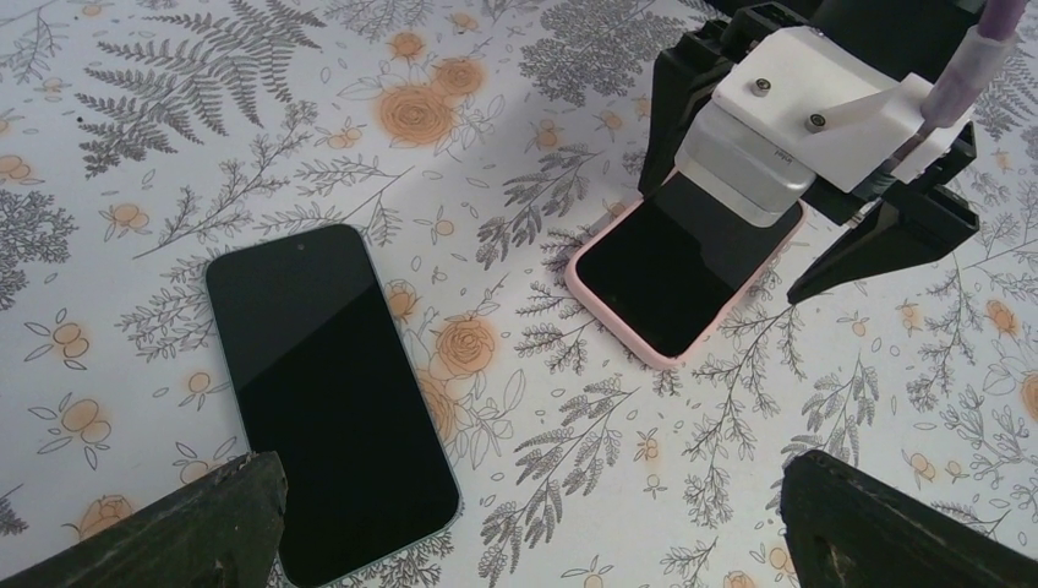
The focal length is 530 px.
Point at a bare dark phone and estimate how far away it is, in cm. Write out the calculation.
Position in the image: (322, 376)
Opposite edges: (289, 236), (378, 558)
Size in the image = sqrt((378 - 289)**2 + (558 - 236)**2) = 334 px
True size ~ 14.5 cm
Distance from the camera = focal length * true size / size in the image = 530 * 14.5 / 334 = 23.0 cm
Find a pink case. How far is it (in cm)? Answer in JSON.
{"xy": [661, 361], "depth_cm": 25.6}
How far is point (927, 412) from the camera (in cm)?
28.3
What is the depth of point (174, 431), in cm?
21.2
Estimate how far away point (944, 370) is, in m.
0.297
